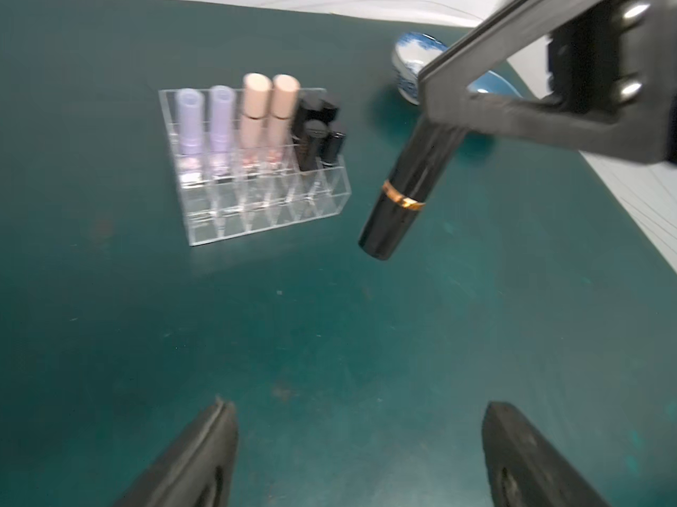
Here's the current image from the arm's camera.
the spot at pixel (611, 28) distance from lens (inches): 3.5
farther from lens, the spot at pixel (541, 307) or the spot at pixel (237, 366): spot at pixel (541, 307)
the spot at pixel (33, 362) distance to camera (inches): 9.7
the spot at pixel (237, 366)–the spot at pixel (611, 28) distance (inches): 11.0
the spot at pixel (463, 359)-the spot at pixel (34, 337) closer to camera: spot at pixel (34, 337)
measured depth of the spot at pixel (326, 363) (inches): 11.9
